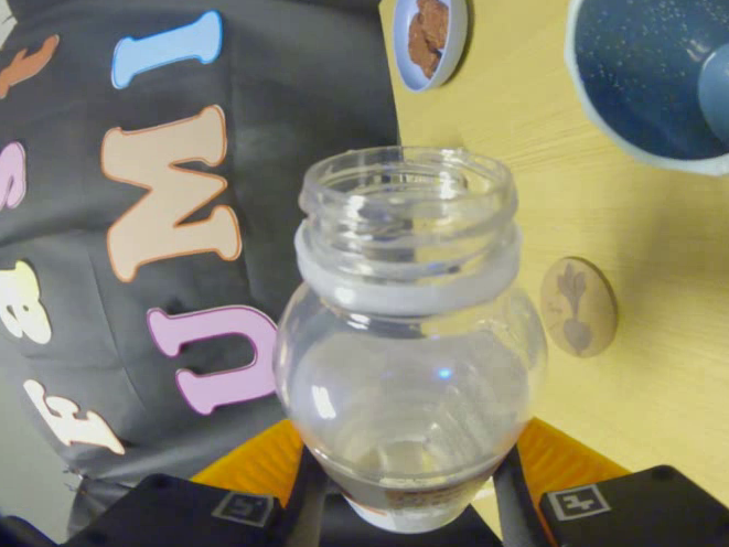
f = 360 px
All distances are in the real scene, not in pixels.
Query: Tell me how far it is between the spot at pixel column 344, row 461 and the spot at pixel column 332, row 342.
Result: approx 37 millimeters
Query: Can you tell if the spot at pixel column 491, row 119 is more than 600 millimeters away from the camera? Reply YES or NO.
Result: NO
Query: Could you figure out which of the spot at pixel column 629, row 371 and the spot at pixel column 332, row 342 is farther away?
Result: My answer is the spot at pixel column 629, row 371.
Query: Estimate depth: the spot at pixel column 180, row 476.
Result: I'd say 781 millimeters.
